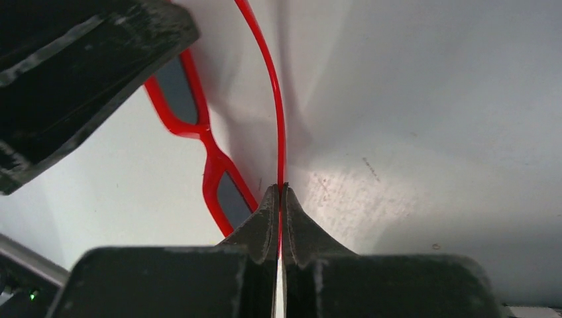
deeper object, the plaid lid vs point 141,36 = not found
distance point 494,226 to point 529,151 (millimeters) = 41
3D dist point 535,304 to the dark lenses at 233,201 (millimeters) = 172
range to point 155,141 (millimeters) = 189
